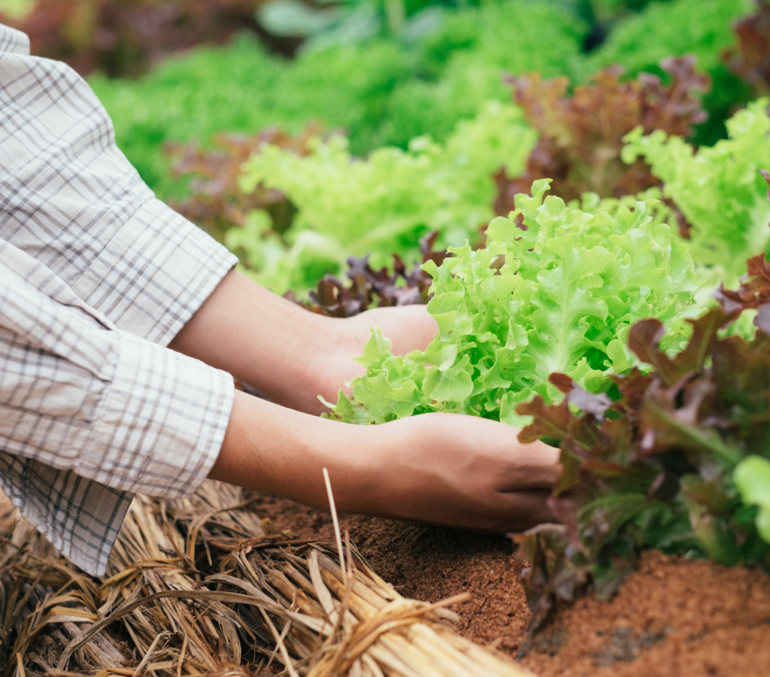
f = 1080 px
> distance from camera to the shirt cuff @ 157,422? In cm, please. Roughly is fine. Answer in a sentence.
It's 63cm away.
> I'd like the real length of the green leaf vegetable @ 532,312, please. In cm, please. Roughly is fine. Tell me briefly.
Maybe 25cm.
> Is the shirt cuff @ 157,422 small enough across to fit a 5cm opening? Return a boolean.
False
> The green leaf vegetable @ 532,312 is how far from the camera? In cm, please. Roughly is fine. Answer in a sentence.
It's roughly 69cm from the lens.
